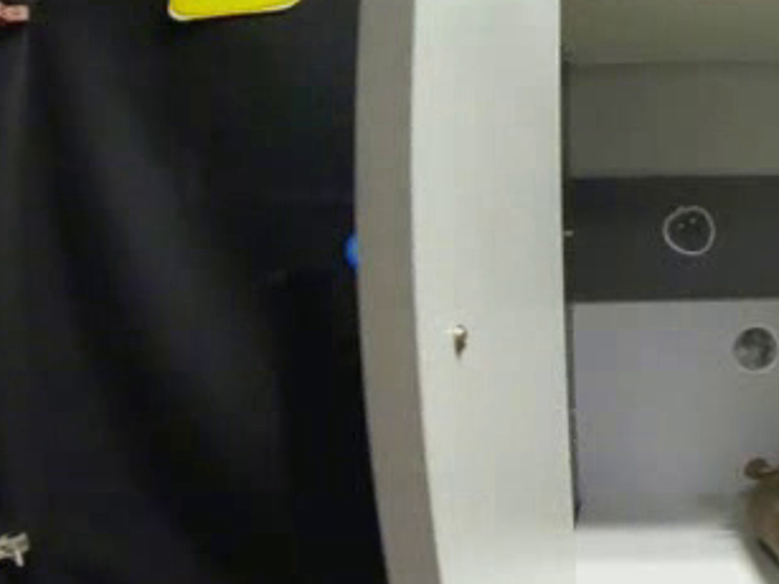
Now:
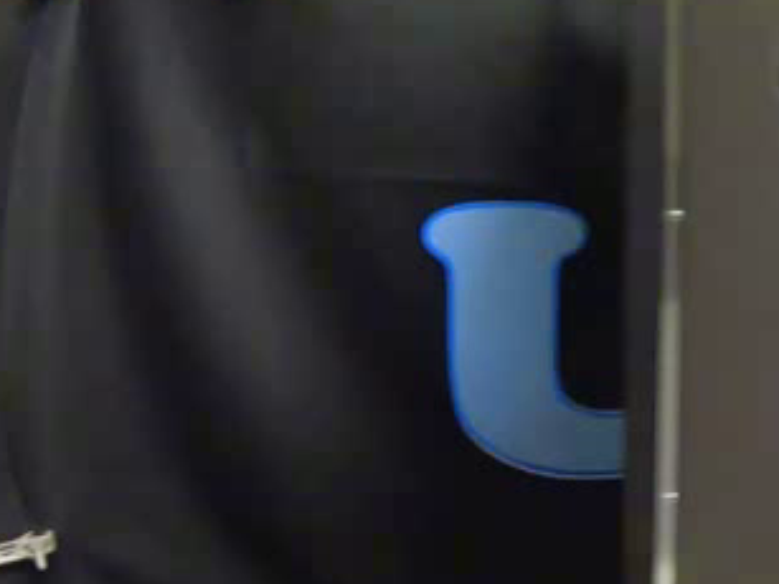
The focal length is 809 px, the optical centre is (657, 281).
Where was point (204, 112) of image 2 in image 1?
[146, 149]
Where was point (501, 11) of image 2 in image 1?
hidden
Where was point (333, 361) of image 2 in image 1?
[270, 370]
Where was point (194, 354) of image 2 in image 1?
[146, 368]
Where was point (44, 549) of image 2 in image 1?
[20, 549]
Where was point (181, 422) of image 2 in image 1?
[137, 430]
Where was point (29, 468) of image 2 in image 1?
[2, 477]
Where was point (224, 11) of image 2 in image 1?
[161, 52]
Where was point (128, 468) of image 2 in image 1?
[91, 474]
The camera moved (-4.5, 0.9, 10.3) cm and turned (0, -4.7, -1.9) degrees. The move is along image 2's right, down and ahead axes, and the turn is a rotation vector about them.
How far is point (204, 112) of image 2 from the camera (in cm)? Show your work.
Same point in image 1: (146, 149)
Lens distortion: too large to triangulate
Depth ~ 77.4 cm
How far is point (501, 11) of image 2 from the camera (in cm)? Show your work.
Same point in image 1: hidden, so can't triangulate
Depth ~ 83.0 cm
